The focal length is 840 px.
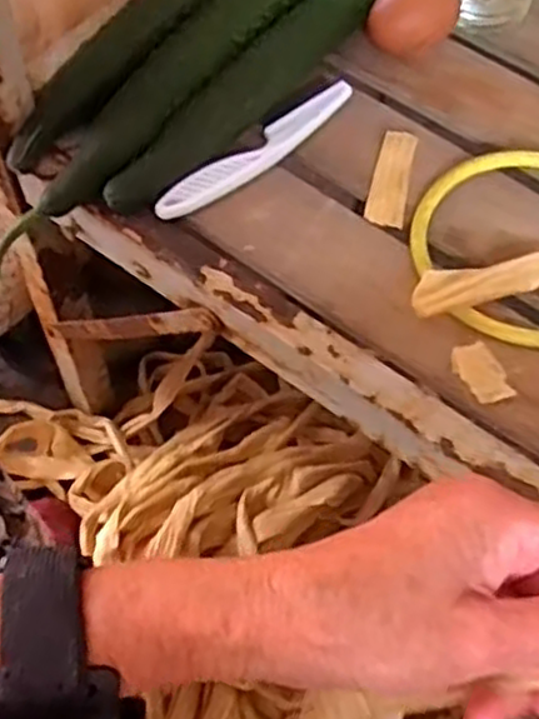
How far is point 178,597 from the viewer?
0.743 feet

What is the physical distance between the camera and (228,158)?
1.474 feet

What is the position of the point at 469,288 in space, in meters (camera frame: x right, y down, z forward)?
(0.098, -0.035, 0.409)

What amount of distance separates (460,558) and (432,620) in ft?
0.07

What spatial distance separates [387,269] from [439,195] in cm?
5.4

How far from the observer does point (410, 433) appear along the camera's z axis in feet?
1.29

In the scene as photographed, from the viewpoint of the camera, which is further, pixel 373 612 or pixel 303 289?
pixel 303 289

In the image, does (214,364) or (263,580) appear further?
(214,364)

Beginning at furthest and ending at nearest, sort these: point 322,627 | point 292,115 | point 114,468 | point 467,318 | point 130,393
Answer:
1. point 130,393
2. point 114,468
3. point 292,115
4. point 467,318
5. point 322,627

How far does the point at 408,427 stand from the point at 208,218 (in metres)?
0.15

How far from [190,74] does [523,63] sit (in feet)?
0.67

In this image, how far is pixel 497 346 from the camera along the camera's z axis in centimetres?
40.8

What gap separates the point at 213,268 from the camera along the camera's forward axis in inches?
16.90

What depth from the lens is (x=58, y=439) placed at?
2.401 ft

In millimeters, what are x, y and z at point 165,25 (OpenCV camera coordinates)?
(-57, -183, 466)

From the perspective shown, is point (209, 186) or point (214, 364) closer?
point (209, 186)

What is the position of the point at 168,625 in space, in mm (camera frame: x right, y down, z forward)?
(-27, 72, 223)

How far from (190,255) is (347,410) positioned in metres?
0.11

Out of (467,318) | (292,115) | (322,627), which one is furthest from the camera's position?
(292,115)

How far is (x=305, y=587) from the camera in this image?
225 millimetres

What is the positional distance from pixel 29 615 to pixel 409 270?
0.27m

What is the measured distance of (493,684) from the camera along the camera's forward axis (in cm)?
24.4

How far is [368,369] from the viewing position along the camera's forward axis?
40.3cm
